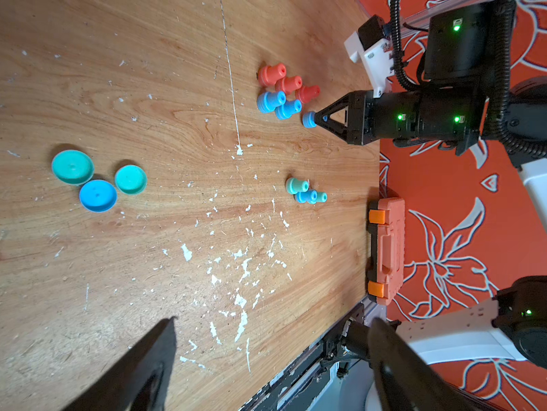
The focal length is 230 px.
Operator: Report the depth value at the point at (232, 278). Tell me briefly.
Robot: Maybe 12.4 inches.
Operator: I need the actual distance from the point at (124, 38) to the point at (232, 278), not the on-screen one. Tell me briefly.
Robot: Just about 10.8 inches.
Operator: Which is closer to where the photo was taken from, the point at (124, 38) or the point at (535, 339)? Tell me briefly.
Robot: Closer: the point at (124, 38)
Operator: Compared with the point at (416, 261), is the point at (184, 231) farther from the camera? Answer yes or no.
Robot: No.
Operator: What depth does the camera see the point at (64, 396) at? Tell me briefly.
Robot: Its depth is about 7.6 inches.
